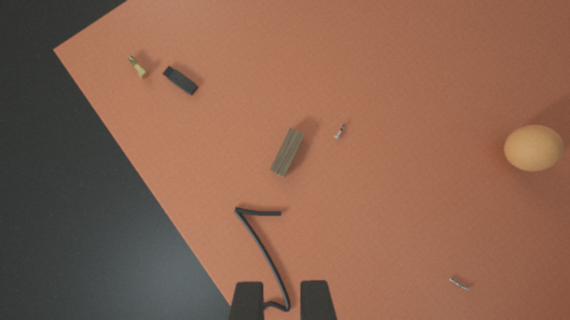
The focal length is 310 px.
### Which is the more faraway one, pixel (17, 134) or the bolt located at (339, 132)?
Pixel (17, 134)

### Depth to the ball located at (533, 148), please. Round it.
36 cm

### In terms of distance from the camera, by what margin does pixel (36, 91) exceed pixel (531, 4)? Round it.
81 cm

